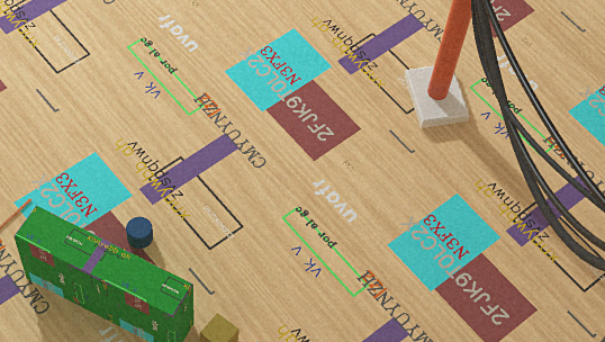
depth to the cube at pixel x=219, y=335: 4 feet.
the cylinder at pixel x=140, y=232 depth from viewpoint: 4 feet.
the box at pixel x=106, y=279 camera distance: 4 feet.
